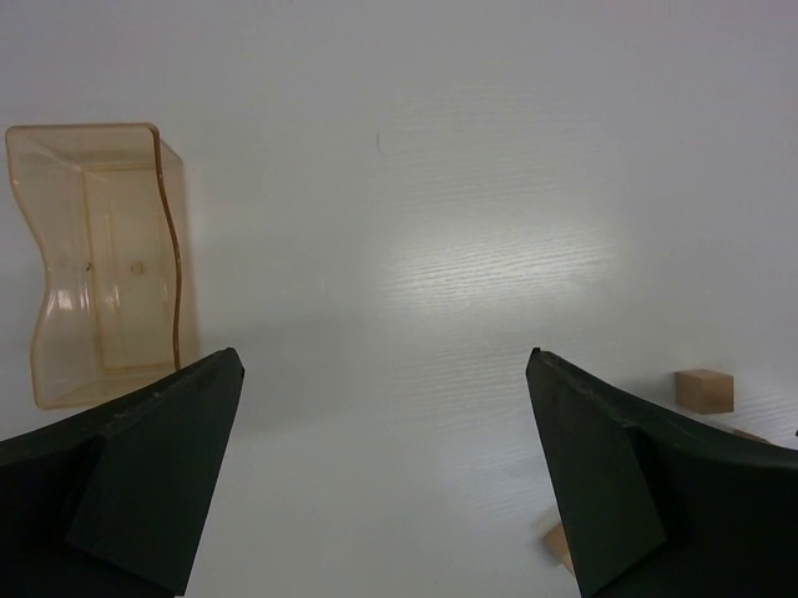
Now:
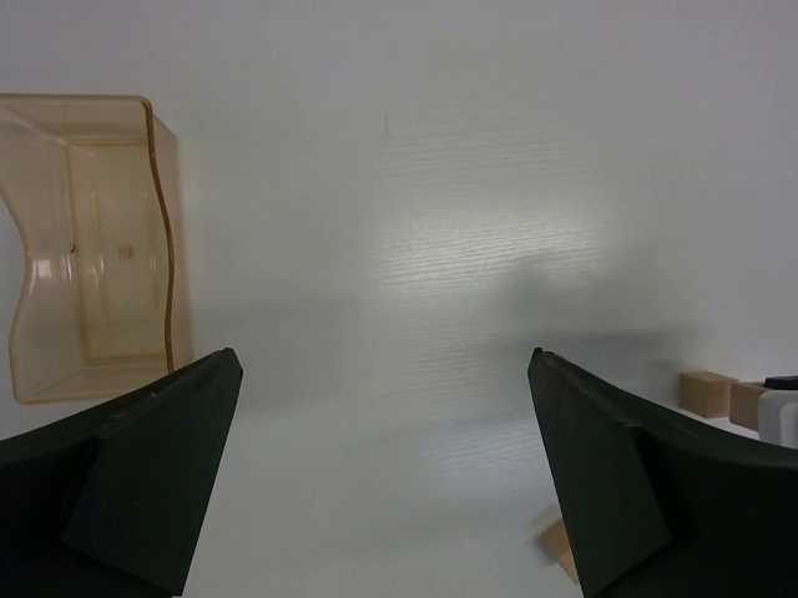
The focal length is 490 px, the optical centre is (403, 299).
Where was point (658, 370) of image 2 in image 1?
[655, 369]
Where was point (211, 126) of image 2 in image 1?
[214, 149]
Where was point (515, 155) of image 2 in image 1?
[503, 165]
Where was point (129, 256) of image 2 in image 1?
[140, 272]
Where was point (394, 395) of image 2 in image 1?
[394, 399]
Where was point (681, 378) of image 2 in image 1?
[677, 376]
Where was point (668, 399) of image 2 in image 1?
[665, 398]
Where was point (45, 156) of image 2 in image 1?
[63, 182]
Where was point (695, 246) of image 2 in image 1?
[684, 246]
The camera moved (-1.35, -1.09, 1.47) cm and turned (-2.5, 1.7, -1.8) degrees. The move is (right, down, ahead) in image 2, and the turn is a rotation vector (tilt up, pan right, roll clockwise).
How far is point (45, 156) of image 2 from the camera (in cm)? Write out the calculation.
Same point in image 1: (63, 182)
Lens distortion: small
With the camera's turn undone = (63, 182) rotated by (2.5, -1.7, 1.8) degrees = (41, 145)
Shift in y = 145 − 156 = -11 px
Pixels from centre = 145 − 299 = -154 px
Depth = (focal length × move down − pixels from centre × move ahead) ÷ shift = (490 × (-1.09) − (-154) × 1.47) ÷ (-11) = (-534.1 − (-226.38)) ÷ (-11) = -307.72 ÷ (-11) = 28.0 cm
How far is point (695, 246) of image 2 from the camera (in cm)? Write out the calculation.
Same point in image 1: (684, 246)
Lens distortion: small
With the camera's turn undone = (684, 246) rotated by (2.5, -1.7, 1.8) degrees = (668, 234)
Shift in x = 668 − 695 = -27 px
Pixels from centre = 668 − 403 = 265 px
Depth = (focal length × move right − pixels from centre × move ahead) ÷ shift = (490 × (-1.35) − 265 × 1.47) ÷ (-27) = (-661.5 − 389.55) ÷ (-27) = -1051.05 ÷ (-27) = 38.9 cm
